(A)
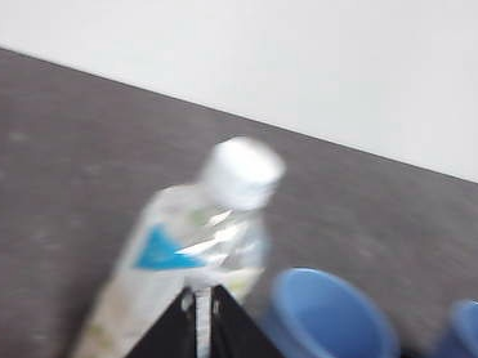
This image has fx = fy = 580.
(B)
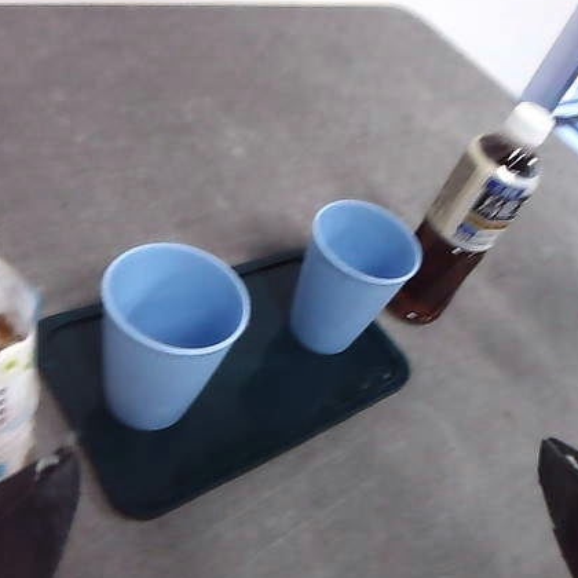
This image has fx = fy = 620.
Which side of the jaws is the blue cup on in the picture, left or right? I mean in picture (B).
left
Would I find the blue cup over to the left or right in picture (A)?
right
